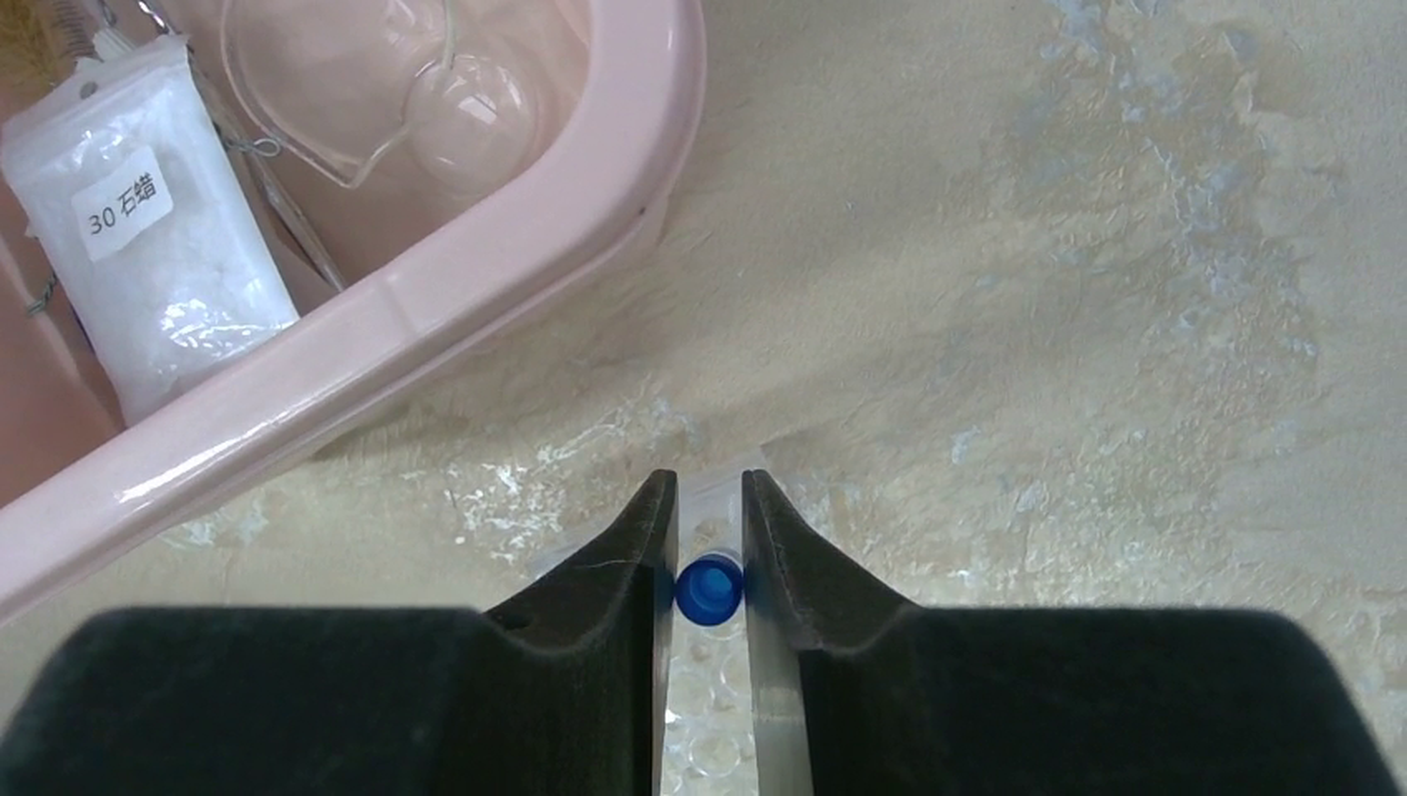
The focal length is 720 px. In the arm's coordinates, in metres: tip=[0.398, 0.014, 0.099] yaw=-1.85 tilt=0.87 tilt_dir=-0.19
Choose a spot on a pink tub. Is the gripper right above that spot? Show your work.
Pink tub: pixel (380, 315)
Going straight down, the gripper lands at: (740, 447)
Error right in the image ≈ -0.036 m
Error up in the image ≈ 0.029 m
Image right, in the arm's axes = (cos(yaw), sin(yaw)) = (cos(-1.85), sin(-1.85)) = (-0.276, -0.961)
Image up, in the arm's axes = (-sin(yaw), cos(yaw)) = (0.961, -0.276)
Move = error right × image right + error up × image up = -0.036 × (-0.276, -0.961) + 0.029 × (0.961, -0.276) = (0.038, 0.027) m
Target = tip + move = (0.398, 0.014) + (0.038, 0.027) = (0.436, 0.041) m
Distance to move = √(0.038² + 0.027²) = 0.047 m
Lined up (within 0.02 m)? 0.047 ≥ 0.02, so no
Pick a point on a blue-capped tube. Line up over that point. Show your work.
Blue-capped tube: pixel (710, 591)
Going straight down, the gripper lands at: (740, 447)
Error right in the image ≈ 0.001 m
Error up in the image ≈ -0.021 m
Image right, in the arm's axes = (cos(yaw), sin(yaw)) = (cos(-1.85), sin(-1.85)) = (-0.276, -0.961)
Image up, in the arm's axes = (-sin(yaw), cos(yaw)) = (0.961, -0.276)
Move = error right × image right + error up × image up = 0.001 × (-0.276, -0.961) + (-0.021) × (0.961, -0.276) = (-0.020, 0.005) m
Target = tip + move = (0.398, 0.014) + (-0.020, 0.005) = (0.378, 0.019) m
Distance to move = √((-0.020)² + 0.005²) = 0.021 m
Lined up already (within 0.02 m)? 0.021 ≥ 0.02, so no
